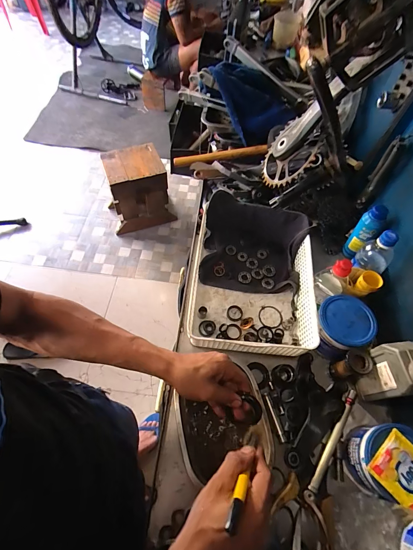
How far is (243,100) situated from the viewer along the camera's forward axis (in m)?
0.76

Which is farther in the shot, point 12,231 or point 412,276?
point 12,231

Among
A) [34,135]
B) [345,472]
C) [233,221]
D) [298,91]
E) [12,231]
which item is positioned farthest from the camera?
[34,135]

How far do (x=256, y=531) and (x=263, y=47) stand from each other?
1630mm

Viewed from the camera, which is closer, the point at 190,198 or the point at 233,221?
the point at 233,221

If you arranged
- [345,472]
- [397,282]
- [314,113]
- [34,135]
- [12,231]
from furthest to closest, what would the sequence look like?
1. [34,135]
2. [12,231]
3. [397,282]
4. [345,472]
5. [314,113]

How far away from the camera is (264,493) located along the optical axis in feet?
1.07

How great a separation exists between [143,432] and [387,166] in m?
1.26

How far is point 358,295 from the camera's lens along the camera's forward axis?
22.30 inches

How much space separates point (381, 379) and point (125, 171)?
1.41m

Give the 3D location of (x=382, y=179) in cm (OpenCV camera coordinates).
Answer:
(39.6, -21.5, 63.8)

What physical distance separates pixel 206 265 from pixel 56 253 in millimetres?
1356

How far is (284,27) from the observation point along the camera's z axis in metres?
1.19

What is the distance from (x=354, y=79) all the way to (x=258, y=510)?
530 mm

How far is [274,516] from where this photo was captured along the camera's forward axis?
1.442 ft

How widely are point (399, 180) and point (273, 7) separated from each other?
142.8cm

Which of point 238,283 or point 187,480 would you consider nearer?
point 187,480

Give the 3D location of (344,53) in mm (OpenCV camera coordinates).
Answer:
(165, -264, 337)

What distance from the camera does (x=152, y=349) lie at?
41.1 centimetres

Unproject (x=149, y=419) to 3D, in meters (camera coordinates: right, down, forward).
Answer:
(-0.248, 0.632, 1.237)

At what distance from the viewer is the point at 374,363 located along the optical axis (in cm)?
48.6

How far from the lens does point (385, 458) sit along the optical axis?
0.42 meters

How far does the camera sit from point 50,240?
1.72m
